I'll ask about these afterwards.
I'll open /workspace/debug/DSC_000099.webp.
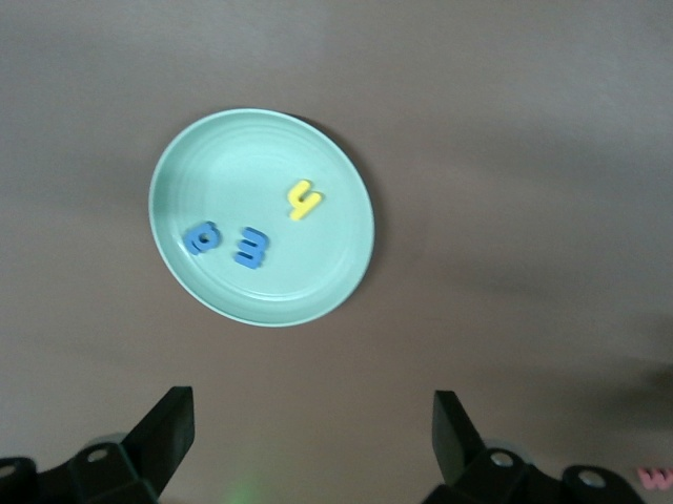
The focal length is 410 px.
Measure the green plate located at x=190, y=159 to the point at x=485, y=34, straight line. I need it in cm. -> 25.7
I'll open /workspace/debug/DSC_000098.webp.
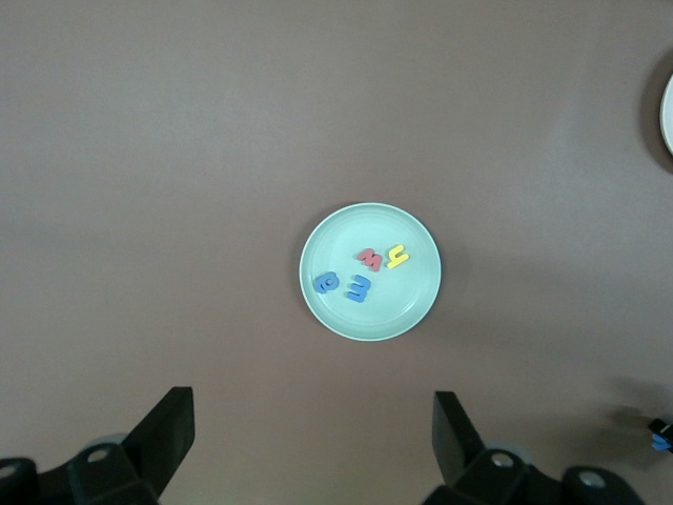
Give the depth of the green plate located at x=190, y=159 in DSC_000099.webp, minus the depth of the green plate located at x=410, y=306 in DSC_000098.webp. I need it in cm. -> -24.5
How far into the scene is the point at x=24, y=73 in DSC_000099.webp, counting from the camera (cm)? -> 34.9
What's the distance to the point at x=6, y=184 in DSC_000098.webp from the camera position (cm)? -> 59.1
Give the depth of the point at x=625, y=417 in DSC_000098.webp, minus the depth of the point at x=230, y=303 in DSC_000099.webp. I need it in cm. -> 23.4
